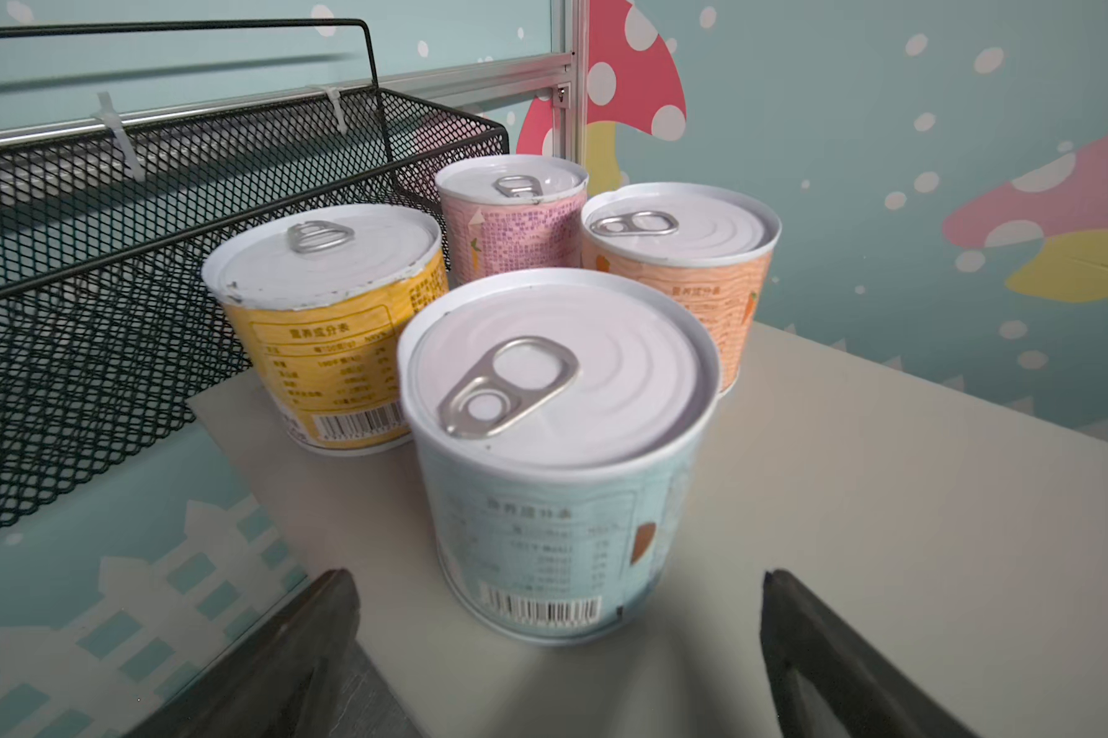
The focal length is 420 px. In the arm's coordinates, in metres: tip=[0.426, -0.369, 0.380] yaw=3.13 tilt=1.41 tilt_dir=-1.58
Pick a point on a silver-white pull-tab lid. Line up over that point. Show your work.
Silver-white pull-tab lid: pixel (486, 404)
Spot straight below the gripper: (550, 599)
Offset right in the image ≈ -0.011 m
Offset up in the image ≈ 0.017 m
Image right, in the arm's axes = (cos(yaw), sin(yaw)) = (cos(3.13), sin(3.13)) = (-1.000, 0.012)
Image up, in the arm's axes = (-sin(yaw), cos(yaw)) = (-0.012, -1.000)
Move = offset right * image right + offset up * image up = -0.011 * (-1.000, 0.012) + 0.017 * (-0.012, -1.000) = (0.011, -0.017) m
New position = tip + move = (0.426, -0.369) + (0.011, -0.017) = (0.437, -0.386) m
Distance to move = sqrt(0.011^2 + (-0.017)^2) = 0.02025 m
Lined up before the move (within 0.02 m)? 0.02025 >= 0.02, so no
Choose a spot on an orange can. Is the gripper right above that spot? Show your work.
Orange can: pixel (688, 239)
Spot straight below the gripper: (550, 599)
Offset right in the image ≈ 0.053 m
Offset up in the image ≈ 0.100 m
Image right, in the arm's axes = (cos(yaw), sin(yaw)) = (cos(3.13), sin(3.13)) = (-1.000, 0.012)
Image up, in the arm's axes = (-sin(yaw), cos(yaw)) = (-0.012, -1.000)
Move = offset right * image right + offset up * image up = 0.053 * (-1.000, 0.012) + 0.100 * (-0.012, -1.000) = (-0.054, -0.099) m
New position = tip + move = (0.426, -0.369) + (-0.054, -0.099) = (0.372, -0.468) m
Distance to move = sqrt((-0.054)^2 + (-0.099)^2) = 0.113 m
Lined up (within 0.02 m)? 0.113 >= 0.02, so no
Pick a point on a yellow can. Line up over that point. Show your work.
Yellow can: pixel (320, 283)
Spot straight below the gripper: (550, 599)
Offset right in the image ≈ -0.068 m
Offset up in the image ≈ 0.069 m
Image right, in the arm's axes = (cos(yaw), sin(yaw)) = (cos(3.13), sin(3.13)) = (-1.000, 0.012)
Image up, in the arm's axes = (-sin(yaw), cos(yaw)) = (-0.012, -1.000)
Move = offset right * image right + offset up * image up = -0.068 * (-1.000, 0.012) + 0.069 * (-0.012, -1.000) = (0.067, -0.070) m
New position = tip + move = (0.426, -0.369) + (0.067, -0.070) = (0.493, -0.439) m
Distance to move = sqrt(0.067^2 + (-0.070)^2) = 0.097 m
Lined up before the move (within 0.02 m)? 0.097 >= 0.02, so no
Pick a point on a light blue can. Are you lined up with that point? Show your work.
Light blue can: pixel (560, 370)
Spot straight below the gripper: (550, 599)
Offset right in the image ≈ 0.004 m
Offset up in the image ≈ 0.028 m
Image right, in the arm's axes = (cos(yaw), sin(yaw)) = (cos(3.13), sin(3.13)) = (-1.000, 0.012)
Image up, in the arm's axes = (-sin(yaw), cos(yaw)) = (-0.012, -1.000)
Move = offset right * image right + offset up * image up = 0.004 * (-1.000, 0.012) + 0.028 * (-0.012, -1.000) = (-0.004, -0.028) m
New position = tip + move = (0.426, -0.369) + (-0.004, -0.028) = (0.422, -0.397) m
Distance to move = sqrt((-0.004)^2 + (-0.028)^2) = 0.028 m
Lined up (within 0.02 m)? 0.028 >= 0.02, so no
